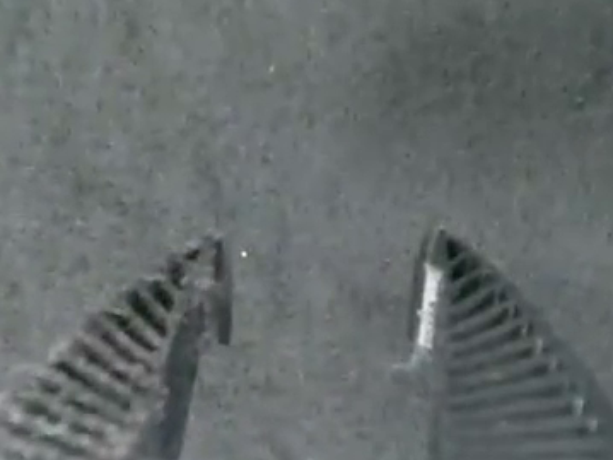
Q: From the viewpoint of this shot, is point (209, 2) under 7.6 inches away? (Y/N)
A: Y
Q: From the viewpoint of this shot, is point (320, 117) under 3.5 inches away? (Y/N)
A: N
Q: From the viewpoint of this shot, is point (306, 371) under 10 inches away? (Y/N)
A: Y
Q: From the viewpoint of this shot, is point (250, 336) under 4.7 inches away? (Y/N)
A: N
Q: From the viewpoint of this shot, is point (308, 182) under 10 inches away? (Y/N)
A: Y
